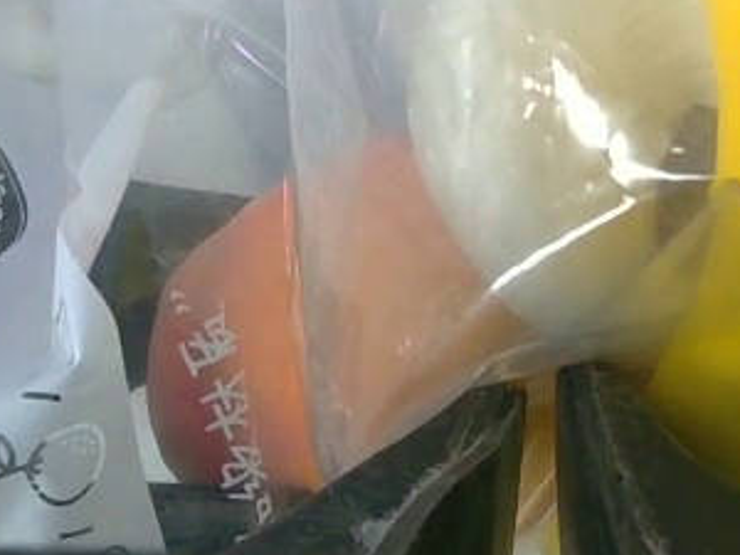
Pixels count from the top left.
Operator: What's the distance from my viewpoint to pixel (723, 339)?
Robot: 117mm
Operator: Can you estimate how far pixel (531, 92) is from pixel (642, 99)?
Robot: 17mm
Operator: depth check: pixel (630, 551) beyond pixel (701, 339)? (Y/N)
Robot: N
